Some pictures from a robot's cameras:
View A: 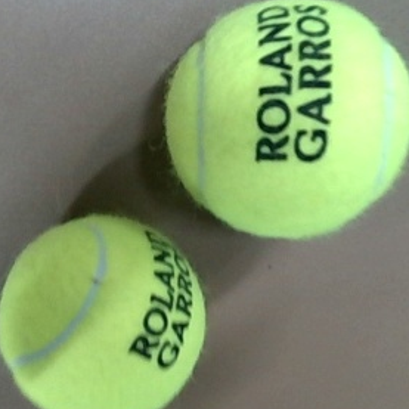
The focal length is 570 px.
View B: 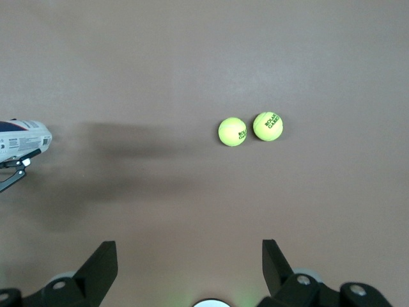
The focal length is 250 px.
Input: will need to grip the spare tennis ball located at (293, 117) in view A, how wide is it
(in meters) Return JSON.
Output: {"result_m": 0.065}
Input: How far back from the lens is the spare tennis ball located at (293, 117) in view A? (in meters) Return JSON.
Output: {"result_m": 0.141}
